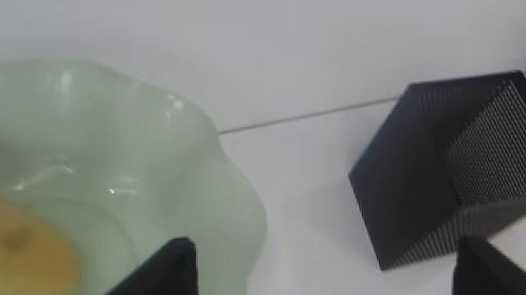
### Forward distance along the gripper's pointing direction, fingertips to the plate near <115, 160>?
0.175m

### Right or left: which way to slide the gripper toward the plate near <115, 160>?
Left

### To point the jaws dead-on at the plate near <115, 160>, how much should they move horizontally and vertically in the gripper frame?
0.120m left and 0.048m down

